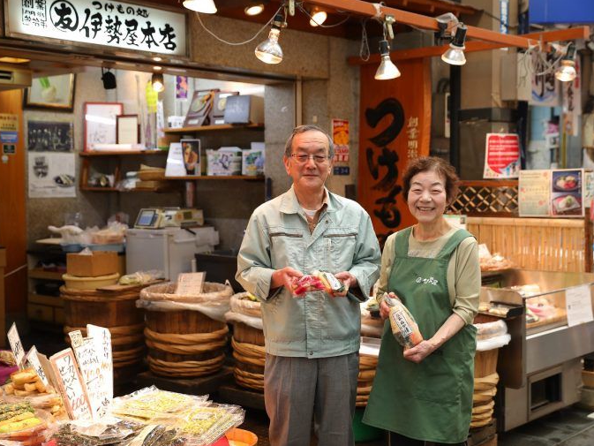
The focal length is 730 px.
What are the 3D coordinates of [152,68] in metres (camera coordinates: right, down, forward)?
(-1.32, -1.41, 6.66)

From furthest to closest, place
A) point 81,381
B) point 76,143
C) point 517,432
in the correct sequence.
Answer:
point 76,143
point 517,432
point 81,381

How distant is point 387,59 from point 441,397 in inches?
118

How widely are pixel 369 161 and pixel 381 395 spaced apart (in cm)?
422

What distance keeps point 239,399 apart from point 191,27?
3177 millimetres

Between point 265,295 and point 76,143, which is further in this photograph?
point 76,143

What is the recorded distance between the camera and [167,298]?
220 inches

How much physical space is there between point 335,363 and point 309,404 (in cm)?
22

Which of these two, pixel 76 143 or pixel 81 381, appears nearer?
pixel 81 381

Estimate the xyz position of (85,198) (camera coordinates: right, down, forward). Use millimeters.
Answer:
(-3098, -361, 10705)

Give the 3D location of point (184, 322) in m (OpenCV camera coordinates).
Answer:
(-0.87, 0.77, 5.64)

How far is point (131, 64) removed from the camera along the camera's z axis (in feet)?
21.1

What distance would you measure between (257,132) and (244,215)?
102 cm

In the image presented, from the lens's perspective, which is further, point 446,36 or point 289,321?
point 446,36

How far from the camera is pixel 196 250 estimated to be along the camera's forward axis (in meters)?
8.89

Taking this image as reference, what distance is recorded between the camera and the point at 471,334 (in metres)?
3.68

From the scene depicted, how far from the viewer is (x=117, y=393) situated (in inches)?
239

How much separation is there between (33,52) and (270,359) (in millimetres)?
3639

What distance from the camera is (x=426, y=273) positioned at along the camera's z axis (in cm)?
362

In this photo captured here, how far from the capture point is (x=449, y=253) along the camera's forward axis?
3.59m

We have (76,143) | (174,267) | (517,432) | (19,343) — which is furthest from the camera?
(76,143)

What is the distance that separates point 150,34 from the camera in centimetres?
603

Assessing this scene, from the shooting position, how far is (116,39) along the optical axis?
5785 millimetres
